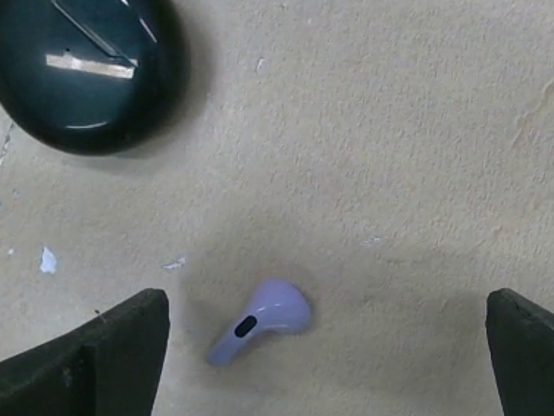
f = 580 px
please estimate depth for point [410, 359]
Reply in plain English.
Measured from the camera, point [410, 359] is 159 millimetres away.
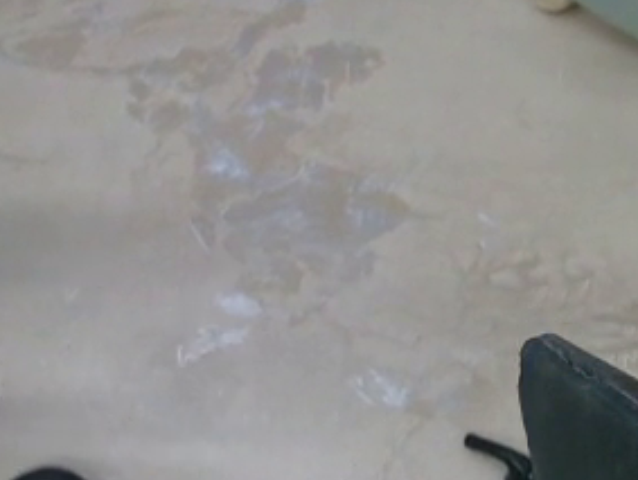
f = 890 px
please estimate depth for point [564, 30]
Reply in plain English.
Measured from the camera, point [564, 30] is 407 millimetres away.
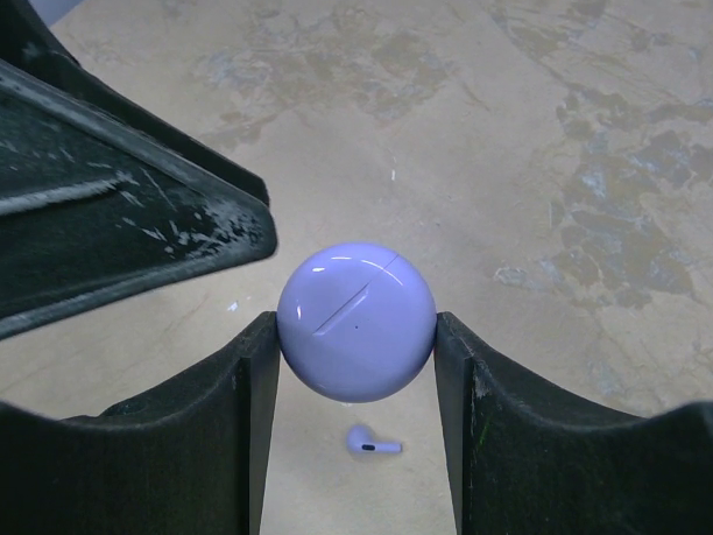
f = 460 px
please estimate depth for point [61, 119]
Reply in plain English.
Measured from the camera, point [61, 119] is 92 millimetres away.
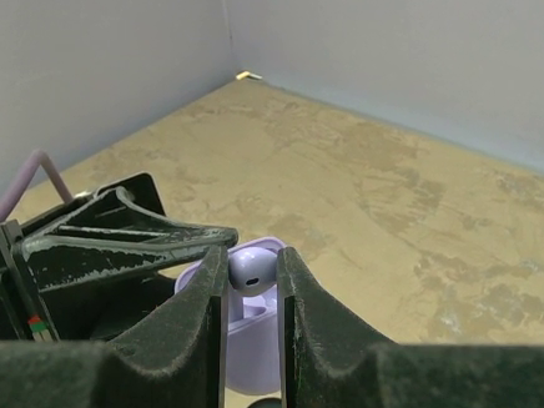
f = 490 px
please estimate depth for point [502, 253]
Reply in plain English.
Measured from the camera, point [502, 253] is 468 millimetres away.
